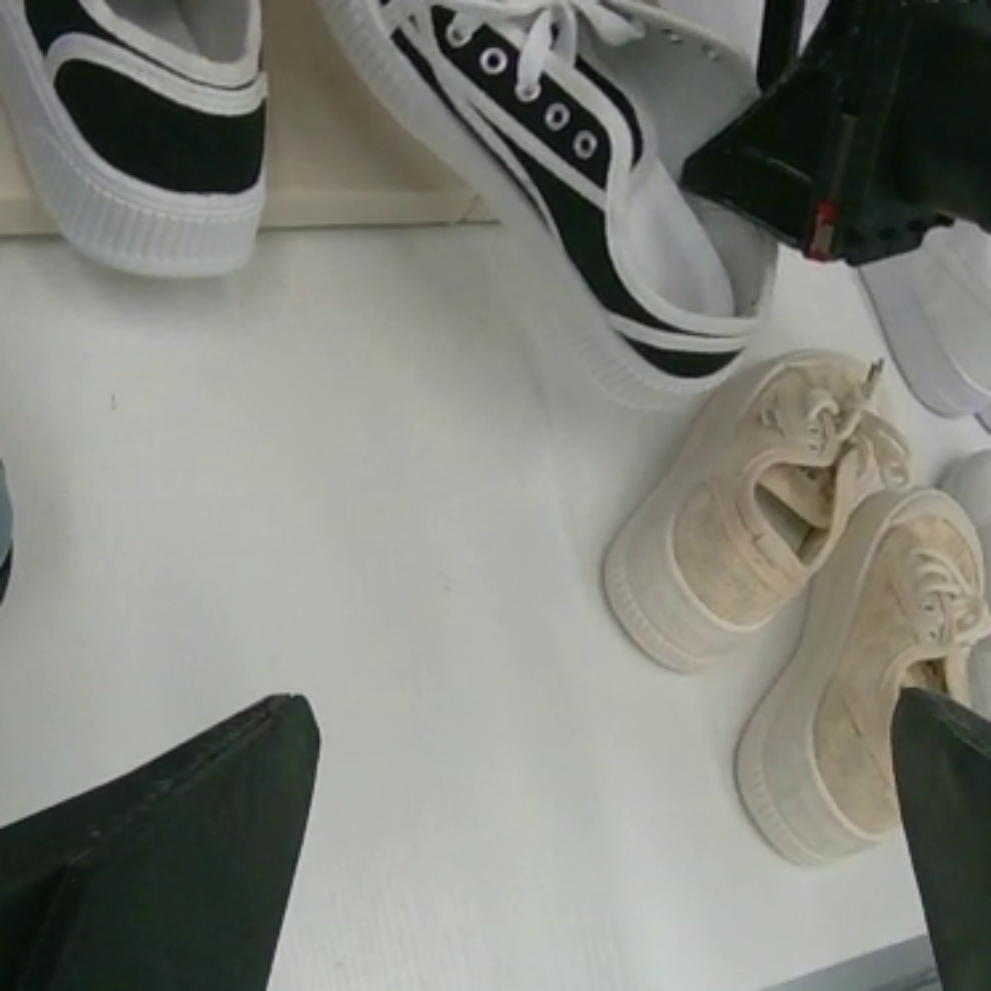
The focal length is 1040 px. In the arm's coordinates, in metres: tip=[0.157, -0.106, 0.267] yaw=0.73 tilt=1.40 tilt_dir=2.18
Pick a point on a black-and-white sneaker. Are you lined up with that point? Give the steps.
Black-and-white sneaker: pixel (121, 49)
Going straight down, the gripper lands at: (167, 952)
Error right in the image ≈ -0.092 m
Error up in the image ≈ 0.248 m
Image right, in the arm's axes = (cos(yaw), sin(yaw)) = (cos(0.73), sin(0.73)) = (0.745, 0.667)
Image up, in the arm's axes = (-sin(yaw), cos(yaw)) = (-0.667, 0.745)
Move = error right × image right + error up × image up = -0.092 × (0.745, 0.667) + 0.248 × (-0.667, 0.745) = (-0.234, 0.123) m
New position = tip + move = (0.157, -0.106) + (-0.234, 0.123) = (-0.077, 0.017) m
Distance to move = √((-0.234)² + 0.123²) = 0.264 m
Lined up (within 0.02 m)? 0.264 ≥ 0.02, so no
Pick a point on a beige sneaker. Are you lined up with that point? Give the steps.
Beige sneaker: pixel (784, 451)
Going straight down, the gripper lands at: (167, 952)
Error right in the image ≈ 0.219 m
Error up in the image ≈ 0.237 m
Image right, in the arm's axes = (cos(yaw), sin(yaw)) = (cos(0.73), sin(0.73)) = (0.745, 0.667)
Image up, in the arm's axes = (-sin(yaw), cos(yaw)) = (-0.667, 0.745)
Move = error right × image right + error up × image up = 0.219 × (0.745, 0.667) + 0.237 × (-0.667, 0.745) = (0.005, 0.323) m
New position = tip + move = (0.157, -0.106) + (0.005, 0.323) = (0.162, 0.217) m
Distance to move = √(0.005² + 0.323²) = 0.323 m
Lined up (within 0.02 m)? 0.323 ≥ 0.02, so no
